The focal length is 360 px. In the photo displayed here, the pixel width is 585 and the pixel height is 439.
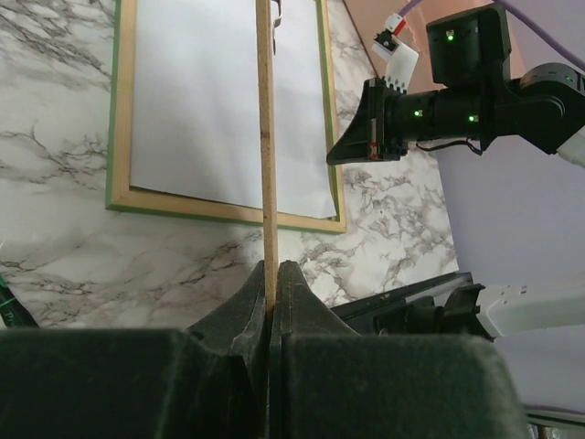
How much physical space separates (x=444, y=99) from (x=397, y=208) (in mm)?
333

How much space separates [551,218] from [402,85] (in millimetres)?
513

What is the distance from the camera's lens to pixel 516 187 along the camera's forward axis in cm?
77.6

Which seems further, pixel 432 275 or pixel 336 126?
pixel 432 275

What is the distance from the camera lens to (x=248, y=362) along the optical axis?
0.057m

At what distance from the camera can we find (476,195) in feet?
2.733

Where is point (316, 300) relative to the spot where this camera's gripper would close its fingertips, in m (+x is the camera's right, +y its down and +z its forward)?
(0.012, 0.002, -0.050)

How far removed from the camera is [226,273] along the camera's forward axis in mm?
413

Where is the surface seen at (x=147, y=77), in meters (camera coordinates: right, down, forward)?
(-0.162, -0.161, 0.391)

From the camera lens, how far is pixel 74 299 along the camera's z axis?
306 millimetres

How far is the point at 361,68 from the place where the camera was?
70.3 cm

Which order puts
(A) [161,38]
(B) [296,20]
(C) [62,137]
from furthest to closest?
(B) [296,20]
(A) [161,38]
(C) [62,137]

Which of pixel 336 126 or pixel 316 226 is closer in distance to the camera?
pixel 316 226

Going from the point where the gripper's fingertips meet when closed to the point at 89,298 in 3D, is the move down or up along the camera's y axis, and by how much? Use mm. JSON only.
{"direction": "down", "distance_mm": 47}

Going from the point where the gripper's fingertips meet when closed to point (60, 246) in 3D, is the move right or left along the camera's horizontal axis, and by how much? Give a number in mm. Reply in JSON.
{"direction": "left", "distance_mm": 196}

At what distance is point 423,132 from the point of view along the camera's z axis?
1.351 ft

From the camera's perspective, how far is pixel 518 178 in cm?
77.2

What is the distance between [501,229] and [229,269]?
0.666m

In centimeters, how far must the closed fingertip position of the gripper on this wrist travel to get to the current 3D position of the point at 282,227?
33.5

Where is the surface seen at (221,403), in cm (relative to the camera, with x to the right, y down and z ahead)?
(-1.1, 2.7, 5.3)

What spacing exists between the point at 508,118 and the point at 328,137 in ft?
0.948

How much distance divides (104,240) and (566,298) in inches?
20.81

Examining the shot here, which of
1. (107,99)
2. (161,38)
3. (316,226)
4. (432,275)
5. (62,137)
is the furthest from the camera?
(432,275)

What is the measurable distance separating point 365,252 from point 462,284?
1.216 ft

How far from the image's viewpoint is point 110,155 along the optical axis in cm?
34.5

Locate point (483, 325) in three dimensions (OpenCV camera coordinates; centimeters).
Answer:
(27.0, 14.5, 50.9)

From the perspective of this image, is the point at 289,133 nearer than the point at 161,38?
No
